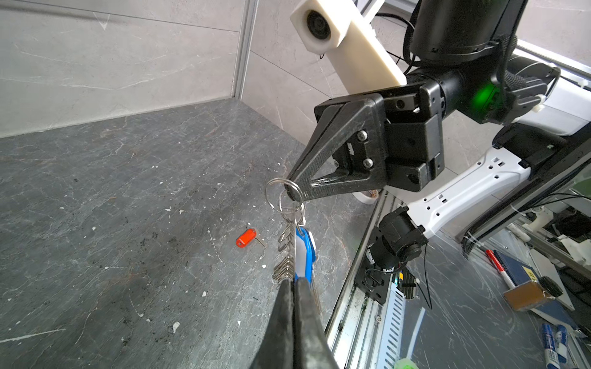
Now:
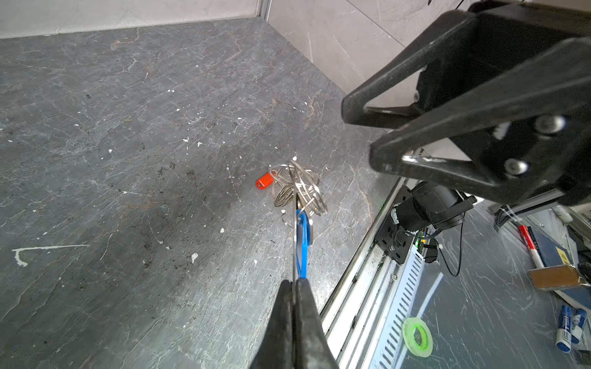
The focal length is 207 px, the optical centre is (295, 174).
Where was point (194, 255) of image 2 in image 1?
[175, 325]
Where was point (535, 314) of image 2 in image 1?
[520, 337]
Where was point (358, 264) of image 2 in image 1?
[341, 310]
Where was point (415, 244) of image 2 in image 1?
[394, 282]
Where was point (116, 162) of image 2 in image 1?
[99, 238]
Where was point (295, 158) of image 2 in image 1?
[272, 213]
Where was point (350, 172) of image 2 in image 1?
[324, 221]
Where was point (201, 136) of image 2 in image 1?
[182, 204]
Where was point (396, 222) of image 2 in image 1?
[372, 262]
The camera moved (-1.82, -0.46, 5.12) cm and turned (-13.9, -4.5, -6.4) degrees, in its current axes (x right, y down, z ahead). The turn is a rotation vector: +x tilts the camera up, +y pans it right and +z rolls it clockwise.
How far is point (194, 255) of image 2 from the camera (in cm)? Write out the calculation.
In image 1: (175, 325)
Lens distortion: small, but non-square pixels can throw off triangulation
Estimated depth ≈ 30.4 cm
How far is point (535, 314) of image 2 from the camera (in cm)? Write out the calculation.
In image 1: (520, 337)
Lens distortion: small, but non-square pixels can throw off triangulation
Estimated depth ≈ 47.9 cm
